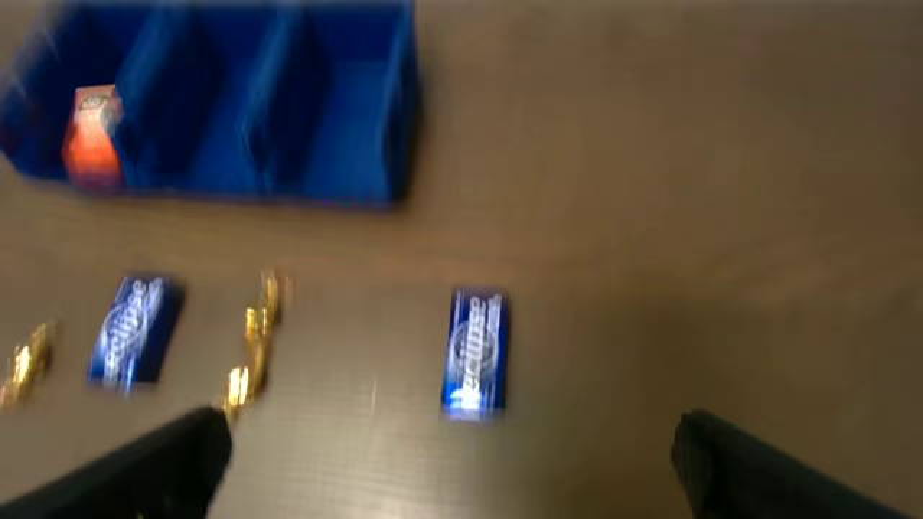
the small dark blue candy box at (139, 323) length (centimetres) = 7.8
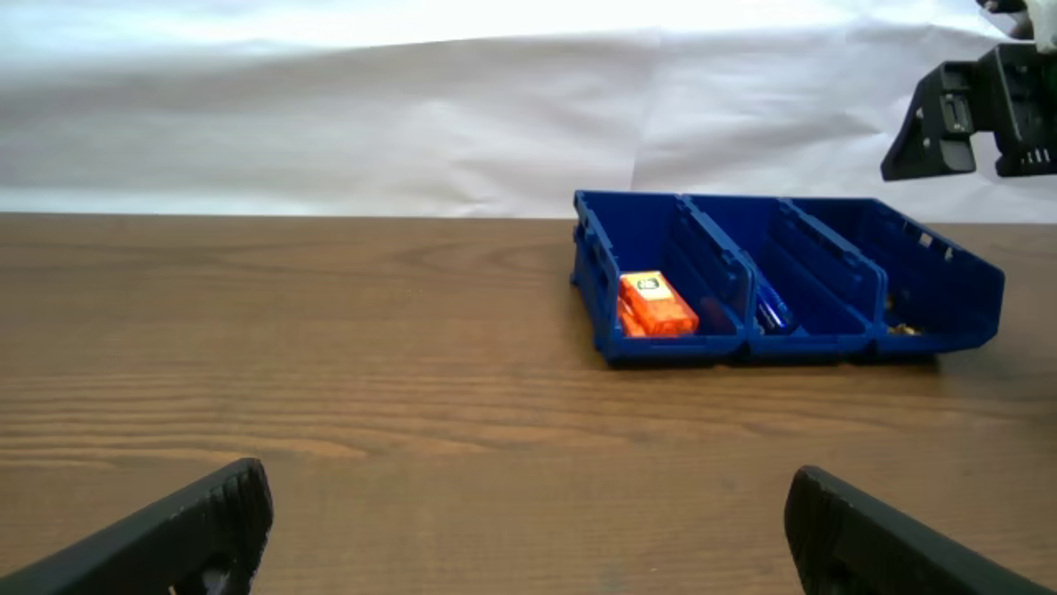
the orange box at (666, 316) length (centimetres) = 6.2
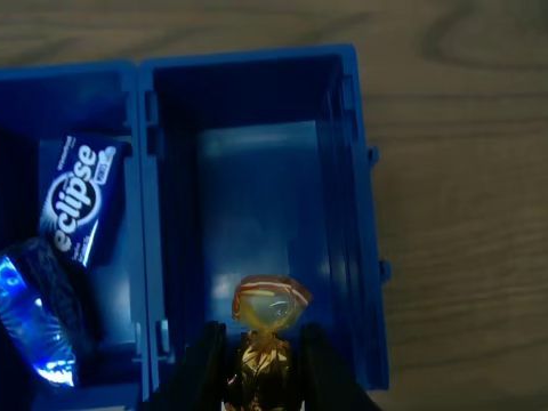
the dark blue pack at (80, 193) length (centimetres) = 7.3
